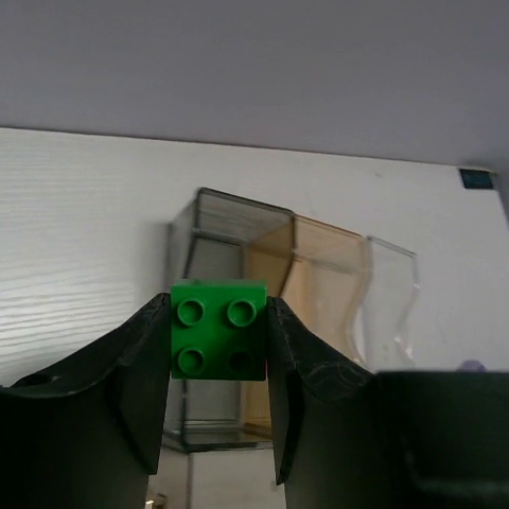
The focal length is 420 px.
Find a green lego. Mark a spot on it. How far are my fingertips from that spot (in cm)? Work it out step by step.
Where the fingertips would meet: pixel (219, 305), depth ≈ 14.9 cm
Green lego: pixel (217, 315), depth ≈ 13.5 cm
Forward = object depth − fingertip depth = 13.5 − 14.9 = -1.4 cm
Right of the fingertips ≈ 0.0 cm
Down from the fingertips ≈ 0.2 cm
Total distance = √(forward² + right² + down²) = √((-1.4)² + 0.0² + 0.2²) = 1.4 cm
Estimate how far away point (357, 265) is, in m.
0.350
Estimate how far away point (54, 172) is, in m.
0.288
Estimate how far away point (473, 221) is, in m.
0.611
